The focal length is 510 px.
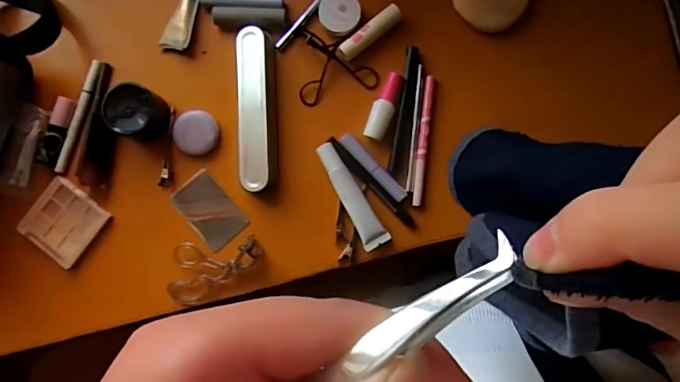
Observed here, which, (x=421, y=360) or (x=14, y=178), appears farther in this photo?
(x=14, y=178)

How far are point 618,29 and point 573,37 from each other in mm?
44

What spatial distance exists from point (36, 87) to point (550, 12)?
1.788ft

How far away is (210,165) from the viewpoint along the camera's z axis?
0.53 m

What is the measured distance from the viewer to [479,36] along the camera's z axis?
522 millimetres

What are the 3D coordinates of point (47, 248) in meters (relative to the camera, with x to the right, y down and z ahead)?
(-0.303, 0.059, 0.527)

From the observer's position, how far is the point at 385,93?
1.697 ft

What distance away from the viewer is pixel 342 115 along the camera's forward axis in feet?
1.73

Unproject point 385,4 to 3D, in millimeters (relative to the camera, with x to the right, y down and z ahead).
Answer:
(47, -191, 521)

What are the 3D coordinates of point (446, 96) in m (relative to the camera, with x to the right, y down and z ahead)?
(0.110, -0.098, 0.523)

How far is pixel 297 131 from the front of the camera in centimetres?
53.1

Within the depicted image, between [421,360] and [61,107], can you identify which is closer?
[421,360]

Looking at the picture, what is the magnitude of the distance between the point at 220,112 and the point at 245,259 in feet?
0.52

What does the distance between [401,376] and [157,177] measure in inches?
18.18

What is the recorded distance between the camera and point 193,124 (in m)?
0.53

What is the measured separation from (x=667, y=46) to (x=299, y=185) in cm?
39.8

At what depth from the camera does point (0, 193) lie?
0.53m

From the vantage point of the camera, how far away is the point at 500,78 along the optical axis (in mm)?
522

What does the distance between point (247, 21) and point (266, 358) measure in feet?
1.55

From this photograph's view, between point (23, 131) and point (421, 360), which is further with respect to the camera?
point (23, 131)

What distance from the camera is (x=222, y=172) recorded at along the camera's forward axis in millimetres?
527
